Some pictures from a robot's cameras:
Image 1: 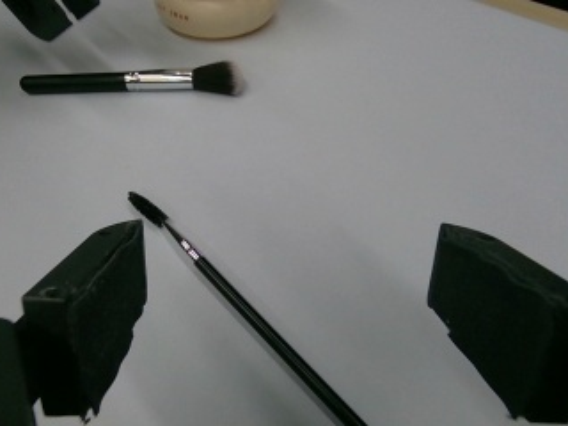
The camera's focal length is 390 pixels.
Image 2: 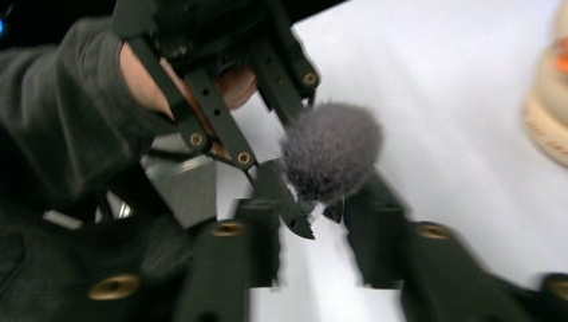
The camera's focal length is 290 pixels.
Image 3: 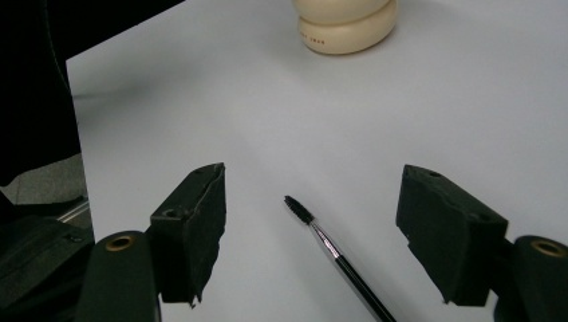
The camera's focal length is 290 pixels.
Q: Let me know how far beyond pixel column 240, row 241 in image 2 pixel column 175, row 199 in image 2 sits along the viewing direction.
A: about 111.8 centimetres
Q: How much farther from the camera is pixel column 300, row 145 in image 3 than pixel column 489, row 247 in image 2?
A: 5.1 centimetres
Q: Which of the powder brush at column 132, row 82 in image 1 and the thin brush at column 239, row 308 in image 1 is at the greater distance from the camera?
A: the powder brush
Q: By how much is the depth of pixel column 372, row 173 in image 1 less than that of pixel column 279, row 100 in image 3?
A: 6.1 centimetres
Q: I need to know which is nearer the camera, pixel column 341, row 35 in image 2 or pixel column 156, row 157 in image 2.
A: pixel column 341, row 35 in image 2
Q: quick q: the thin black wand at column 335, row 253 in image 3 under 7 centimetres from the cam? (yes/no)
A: no
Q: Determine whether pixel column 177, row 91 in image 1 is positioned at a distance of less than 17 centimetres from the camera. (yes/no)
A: no
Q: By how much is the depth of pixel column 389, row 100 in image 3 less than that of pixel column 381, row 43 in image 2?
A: 10.2 centimetres
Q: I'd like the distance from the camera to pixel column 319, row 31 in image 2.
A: about 40.3 centimetres
